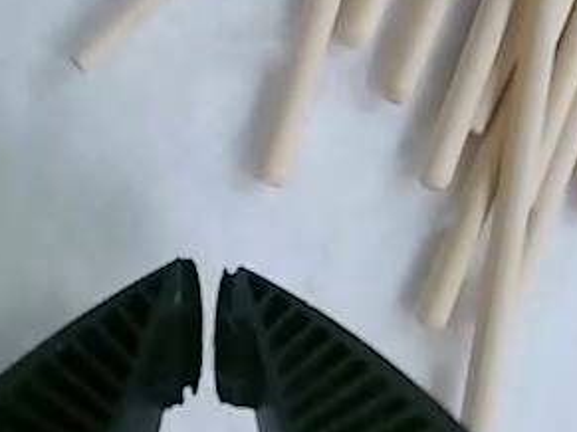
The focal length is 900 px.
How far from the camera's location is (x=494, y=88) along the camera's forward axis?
0.562ft

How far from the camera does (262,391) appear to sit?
112mm

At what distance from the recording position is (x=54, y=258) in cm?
14.6

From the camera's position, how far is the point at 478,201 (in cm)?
17.1

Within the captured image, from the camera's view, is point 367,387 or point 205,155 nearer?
point 367,387

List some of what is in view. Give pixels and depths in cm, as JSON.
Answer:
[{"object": "chopsticks", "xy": [552, 18], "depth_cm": 16.9}]

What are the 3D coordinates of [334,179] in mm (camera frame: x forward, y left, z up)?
(164, -8, 7)

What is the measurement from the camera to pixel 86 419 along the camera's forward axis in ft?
0.33

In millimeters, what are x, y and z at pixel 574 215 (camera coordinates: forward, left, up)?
(184, -57, 0)

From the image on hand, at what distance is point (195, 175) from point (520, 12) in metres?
0.07

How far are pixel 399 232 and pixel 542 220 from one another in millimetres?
29

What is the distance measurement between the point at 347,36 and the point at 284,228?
0.120 ft

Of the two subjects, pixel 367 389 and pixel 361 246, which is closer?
pixel 367 389

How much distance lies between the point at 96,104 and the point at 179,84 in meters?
0.01

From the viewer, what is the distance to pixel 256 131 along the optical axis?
15.8 centimetres

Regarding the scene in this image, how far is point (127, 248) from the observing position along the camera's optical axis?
0.15 m

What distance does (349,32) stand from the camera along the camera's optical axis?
0.530ft
